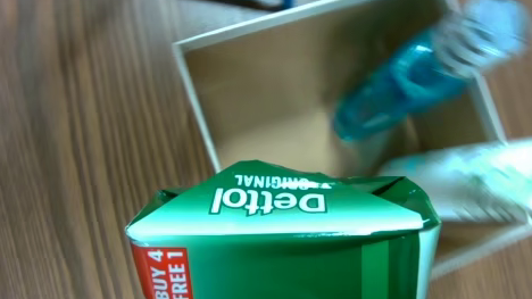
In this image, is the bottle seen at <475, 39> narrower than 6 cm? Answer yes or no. yes
